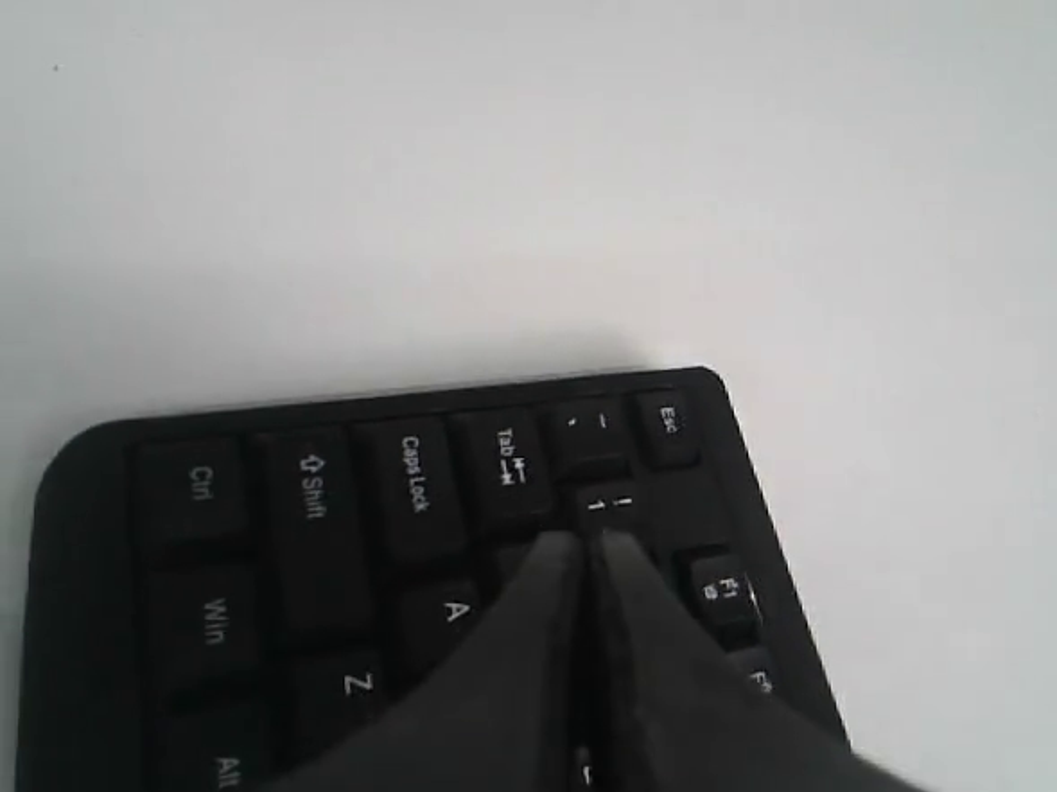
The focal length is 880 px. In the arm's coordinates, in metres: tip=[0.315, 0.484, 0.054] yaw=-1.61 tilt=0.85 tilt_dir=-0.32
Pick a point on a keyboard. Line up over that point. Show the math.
Keyboard: pixel (253, 575)
Spot straight below the gripper: (473, 699)
Offset right in the picture ≈ -0.044 m
Offset up in the picture ≈ 0.016 m
Picture right, in the arm's axes = (cos(yaw), sin(yaw)) = (cos(-1.61), sin(-1.61)) = (-0.039, -0.999)
Picture up, in the arm's axes = (-sin(yaw), cos(yaw)) = (0.999, -0.039)
Move = offset right × picture right + offset up × picture up = -0.044 × (-0.039, -0.999) + 0.016 × (0.999, -0.039) = (0.018, 0.043) m
Goal = tip + move = (0.315, 0.484) + (0.018, 0.043) = (0.333, 0.527) m
Length of the move = √(0.018² + 0.043²) = 0.047 m
Lined up already (within 0.02 m)? 0.047 ≥ 0.02, so no
